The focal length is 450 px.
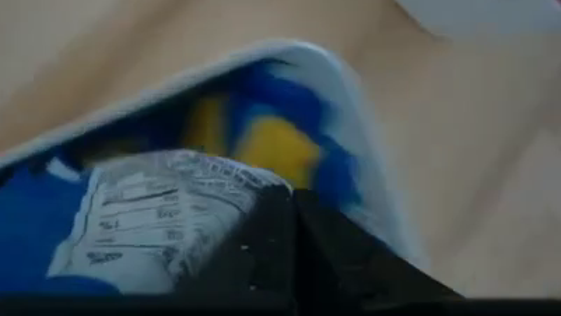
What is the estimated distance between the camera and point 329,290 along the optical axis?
0.239 feet

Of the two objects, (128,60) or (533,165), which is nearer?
(128,60)

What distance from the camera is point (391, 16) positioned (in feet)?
0.81

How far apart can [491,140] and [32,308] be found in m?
0.29

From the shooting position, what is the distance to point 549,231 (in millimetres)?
315

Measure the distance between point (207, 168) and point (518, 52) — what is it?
0.846 ft

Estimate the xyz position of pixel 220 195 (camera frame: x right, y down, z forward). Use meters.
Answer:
(-0.014, 0.008, 0.103)

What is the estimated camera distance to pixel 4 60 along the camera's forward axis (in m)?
0.17

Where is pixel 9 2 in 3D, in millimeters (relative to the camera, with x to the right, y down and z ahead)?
(-106, -61, 167)

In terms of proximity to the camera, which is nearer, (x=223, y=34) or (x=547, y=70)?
(x=223, y=34)

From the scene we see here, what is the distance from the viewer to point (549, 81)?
0.30 m

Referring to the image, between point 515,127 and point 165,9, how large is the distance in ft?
0.75

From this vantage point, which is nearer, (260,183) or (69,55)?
(260,183)

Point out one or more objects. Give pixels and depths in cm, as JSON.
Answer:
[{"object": "flat ramen packet", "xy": [161, 213], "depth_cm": 10.0}]

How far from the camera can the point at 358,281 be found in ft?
0.21

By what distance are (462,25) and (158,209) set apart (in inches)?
7.68

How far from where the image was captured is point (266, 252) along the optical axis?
0.07m

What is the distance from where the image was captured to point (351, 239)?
0.08m
